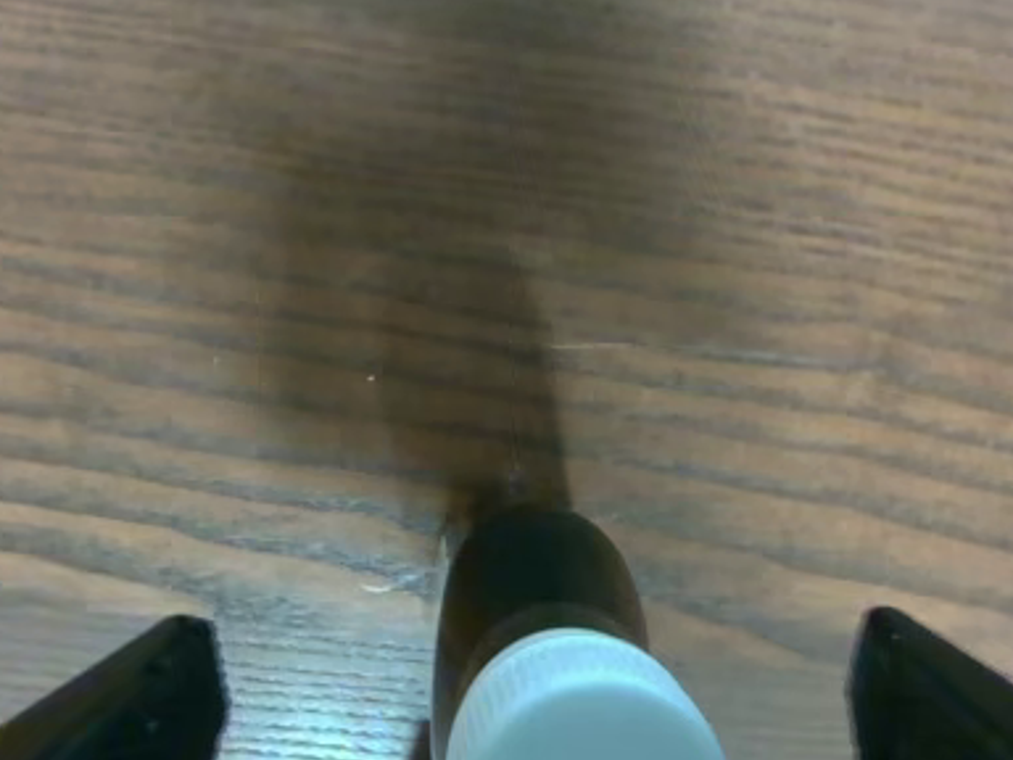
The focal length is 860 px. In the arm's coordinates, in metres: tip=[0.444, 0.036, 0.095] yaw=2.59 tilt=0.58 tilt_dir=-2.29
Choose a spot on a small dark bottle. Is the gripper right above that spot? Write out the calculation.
Small dark bottle: pixel (576, 745)
Where the gripper would land: (507, 658)
Gap right in the picture: about 0.006 m
Gap up in the picture: about -0.007 m
Picture right, in the arm's axes = (cos(yaw), sin(yaw)) = (cos(2.59), sin(2.59)) = (-0.852, 0.524)
Picture up, in the arm's axes = (-sin(yaw), cos(yaw)) = (-0.524, -0.852)
Move = gap right * picture right + gap up * picture up = 0.006 * (-0.852, 0.524) + (-0.007) * (-0.524, -0.852) = (-0.001, 0.009) m
Goal = tip + move = (0.444, 0.036) + (-0.001, 0.009) = (0.443, 0.045) m
Distance to move = sqrt((-0.001)^2 + 0.009^2) = 0.009 m
Lined up (within 0.02 m)? 0.009 < 0.02, so yes
